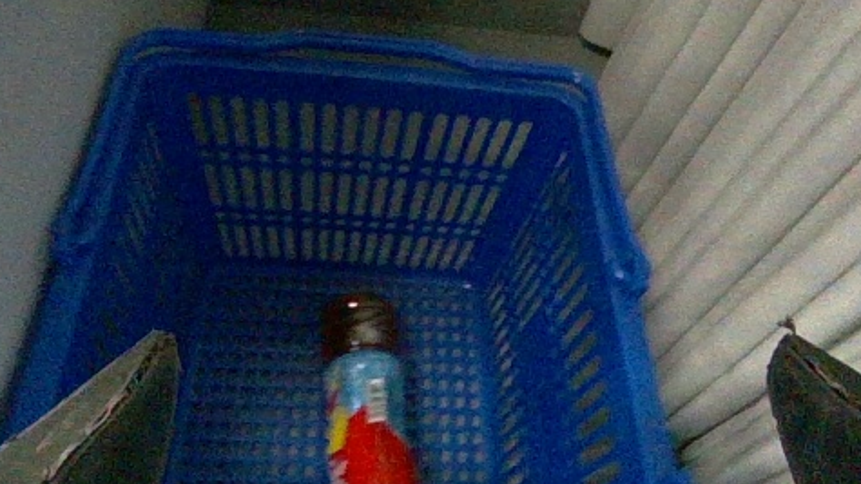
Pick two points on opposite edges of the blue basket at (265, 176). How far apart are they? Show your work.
True size: about 31.5 cm
Opposite edges: (39, 326), (641, 329)
Size in the image = sqrt((641 - 39)^2 + (329 - 326)^2) = 602 px
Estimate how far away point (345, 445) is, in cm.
54.5
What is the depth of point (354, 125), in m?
0.53
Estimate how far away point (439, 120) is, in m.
0.53
